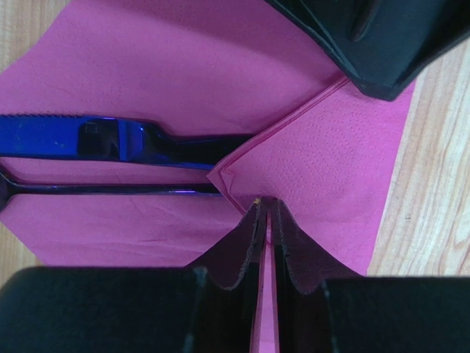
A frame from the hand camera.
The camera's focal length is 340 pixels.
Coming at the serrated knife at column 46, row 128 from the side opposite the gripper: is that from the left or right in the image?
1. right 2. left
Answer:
2.
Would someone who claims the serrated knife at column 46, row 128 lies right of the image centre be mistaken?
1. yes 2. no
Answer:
1.
